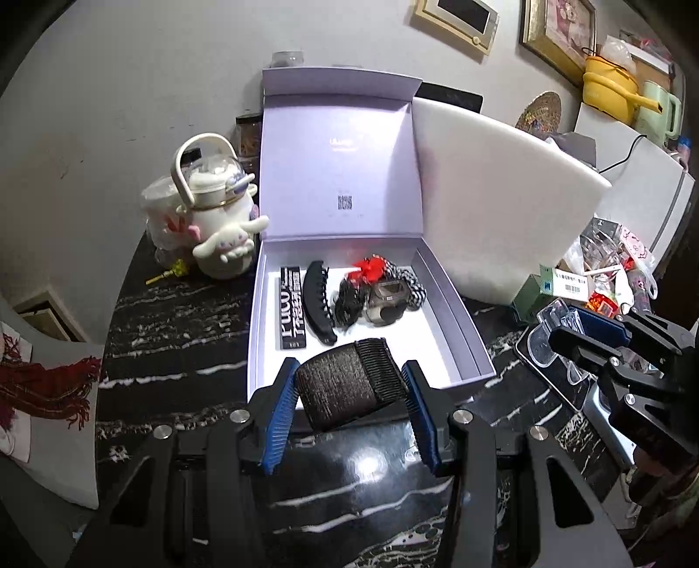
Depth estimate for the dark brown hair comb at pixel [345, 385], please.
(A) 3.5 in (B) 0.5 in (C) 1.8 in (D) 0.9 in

A

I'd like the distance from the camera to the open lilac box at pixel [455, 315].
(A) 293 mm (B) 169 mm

A

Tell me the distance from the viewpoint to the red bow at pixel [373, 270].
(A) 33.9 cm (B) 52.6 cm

A

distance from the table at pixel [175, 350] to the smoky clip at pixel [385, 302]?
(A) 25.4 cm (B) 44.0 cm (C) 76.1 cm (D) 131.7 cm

A

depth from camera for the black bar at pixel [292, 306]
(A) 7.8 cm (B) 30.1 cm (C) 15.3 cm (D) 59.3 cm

B

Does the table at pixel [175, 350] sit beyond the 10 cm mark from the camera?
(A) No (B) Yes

B

